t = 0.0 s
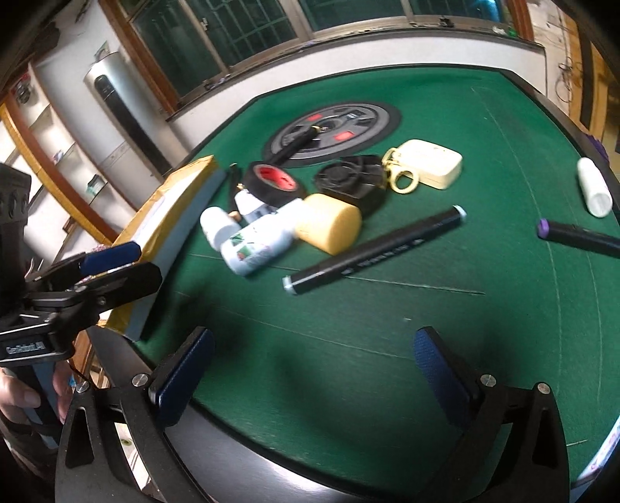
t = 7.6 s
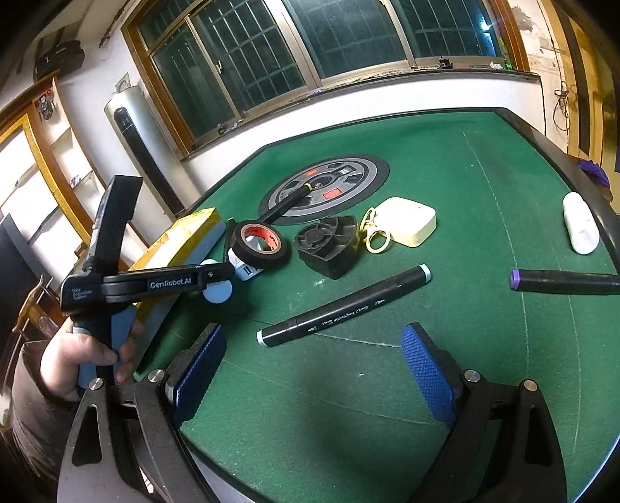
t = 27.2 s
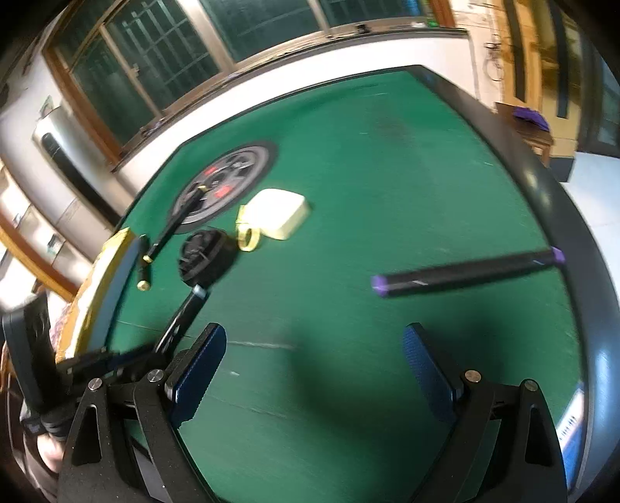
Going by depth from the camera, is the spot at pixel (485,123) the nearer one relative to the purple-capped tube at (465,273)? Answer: No.
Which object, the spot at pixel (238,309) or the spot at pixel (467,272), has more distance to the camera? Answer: The spot at pixel (238,309).
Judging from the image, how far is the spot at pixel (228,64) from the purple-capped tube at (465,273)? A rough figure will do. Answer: 1602mm.
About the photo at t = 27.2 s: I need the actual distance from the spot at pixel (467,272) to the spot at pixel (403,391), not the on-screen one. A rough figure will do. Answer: 82mm.
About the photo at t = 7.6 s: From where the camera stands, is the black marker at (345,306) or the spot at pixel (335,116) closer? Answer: The black marker at (345,306).
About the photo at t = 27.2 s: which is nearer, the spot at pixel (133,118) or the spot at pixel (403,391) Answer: The spot at pixel (403,391).
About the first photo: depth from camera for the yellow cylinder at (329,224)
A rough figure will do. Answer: 157mm.
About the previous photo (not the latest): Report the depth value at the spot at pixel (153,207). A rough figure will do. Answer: 1799mm.
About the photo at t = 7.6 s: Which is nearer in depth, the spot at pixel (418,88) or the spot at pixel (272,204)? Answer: The spot at pixel (272,204).
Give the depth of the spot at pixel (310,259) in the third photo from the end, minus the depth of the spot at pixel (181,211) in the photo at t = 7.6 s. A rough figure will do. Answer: -1528mm.
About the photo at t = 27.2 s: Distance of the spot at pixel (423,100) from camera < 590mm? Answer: Yes.
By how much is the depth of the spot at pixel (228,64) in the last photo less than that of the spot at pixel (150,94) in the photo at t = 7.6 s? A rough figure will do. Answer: 303mm.
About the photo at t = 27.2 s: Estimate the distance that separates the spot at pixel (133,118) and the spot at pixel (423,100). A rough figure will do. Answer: 2020mm.
